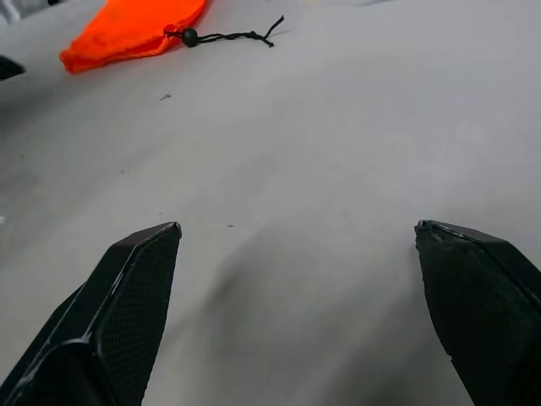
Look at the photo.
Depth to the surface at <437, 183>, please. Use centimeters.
13.0
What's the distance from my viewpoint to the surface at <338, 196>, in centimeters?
13.8
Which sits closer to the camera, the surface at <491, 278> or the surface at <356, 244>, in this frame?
surface at <491, 278>
